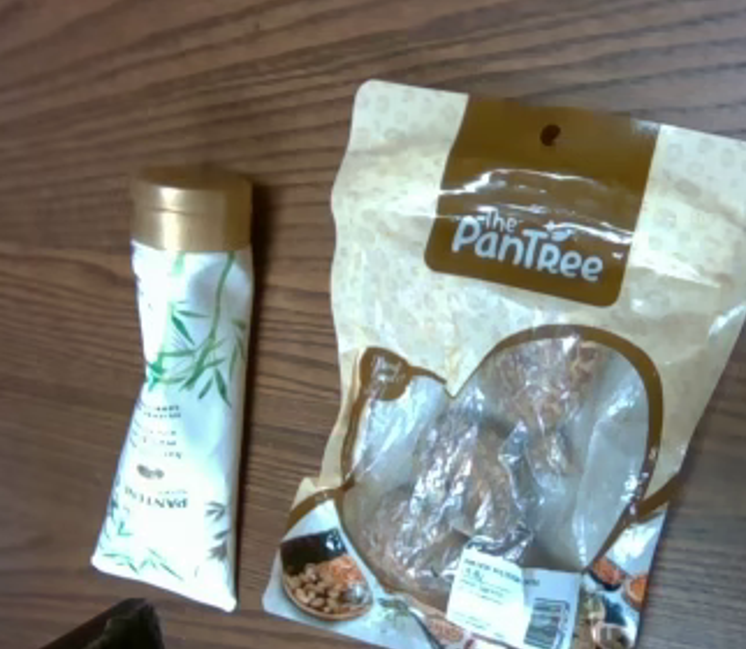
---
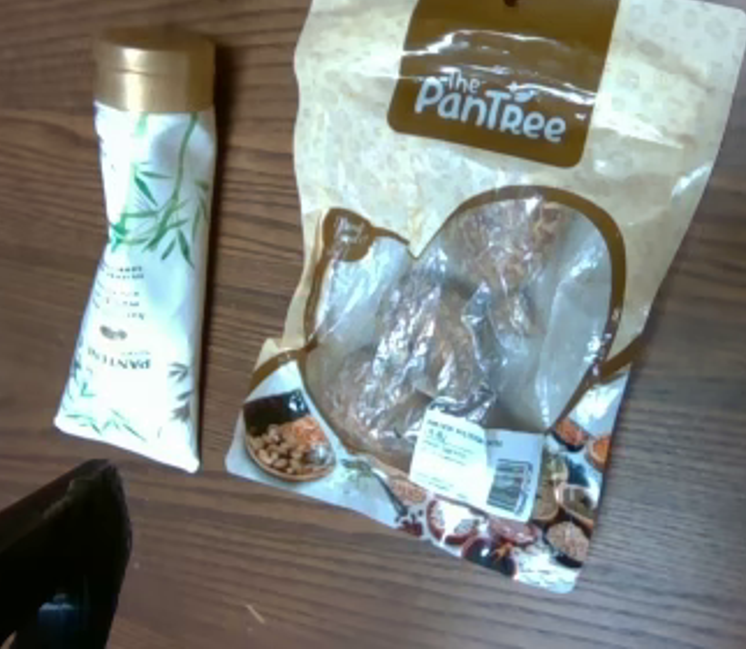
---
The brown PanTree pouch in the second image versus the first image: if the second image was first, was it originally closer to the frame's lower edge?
no

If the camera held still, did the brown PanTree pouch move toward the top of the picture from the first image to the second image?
yes

